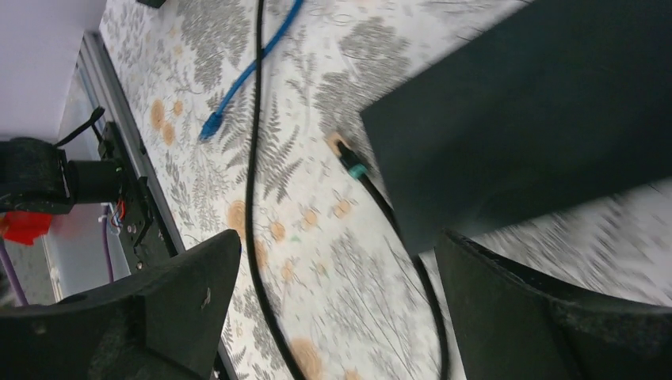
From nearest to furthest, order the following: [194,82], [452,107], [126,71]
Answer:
[452,107] → [194,82] → [126,71]

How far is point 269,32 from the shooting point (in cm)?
30.6

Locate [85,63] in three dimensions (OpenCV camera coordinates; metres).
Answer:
(-0.461, -0.236, 0.615)

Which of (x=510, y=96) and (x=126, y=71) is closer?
(x=510, y=96)

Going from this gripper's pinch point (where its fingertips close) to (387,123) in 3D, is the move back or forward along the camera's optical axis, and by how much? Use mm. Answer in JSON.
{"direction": "forward", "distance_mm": 65}

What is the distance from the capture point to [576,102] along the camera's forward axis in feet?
0.49

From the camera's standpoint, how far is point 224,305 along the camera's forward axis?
12.9 centimetres

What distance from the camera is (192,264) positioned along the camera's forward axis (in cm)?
10.2

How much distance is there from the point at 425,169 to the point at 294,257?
0.15m

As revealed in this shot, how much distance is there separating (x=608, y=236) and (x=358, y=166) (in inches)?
5.75

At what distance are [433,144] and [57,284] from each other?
0.97m

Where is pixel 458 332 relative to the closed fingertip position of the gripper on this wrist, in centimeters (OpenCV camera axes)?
(4.4, 3.2, -2.6)

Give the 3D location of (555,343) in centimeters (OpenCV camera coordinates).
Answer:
(4.3, 3.0, 6.7)

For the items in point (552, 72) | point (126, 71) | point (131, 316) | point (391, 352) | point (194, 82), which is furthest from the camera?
point (126, 71)

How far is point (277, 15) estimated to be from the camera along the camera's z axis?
29.9 cm

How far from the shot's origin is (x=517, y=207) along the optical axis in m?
0.17

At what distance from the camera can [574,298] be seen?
2.89 inches

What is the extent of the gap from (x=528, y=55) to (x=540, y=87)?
0.66 inches

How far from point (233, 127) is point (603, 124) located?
299 mm

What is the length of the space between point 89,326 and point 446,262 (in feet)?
0.38

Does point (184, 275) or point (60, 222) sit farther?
point (60, 222)

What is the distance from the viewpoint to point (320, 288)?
0.28 meters

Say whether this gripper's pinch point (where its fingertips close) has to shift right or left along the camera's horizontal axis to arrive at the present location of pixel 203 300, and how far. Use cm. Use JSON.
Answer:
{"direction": "left", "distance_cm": 4.3}

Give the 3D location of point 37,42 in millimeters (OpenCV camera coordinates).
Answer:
(-521, -262, 586)

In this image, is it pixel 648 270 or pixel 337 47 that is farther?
pixel 337 47

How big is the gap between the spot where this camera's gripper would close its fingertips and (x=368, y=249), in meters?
0.11

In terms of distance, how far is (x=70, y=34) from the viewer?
1.977ft
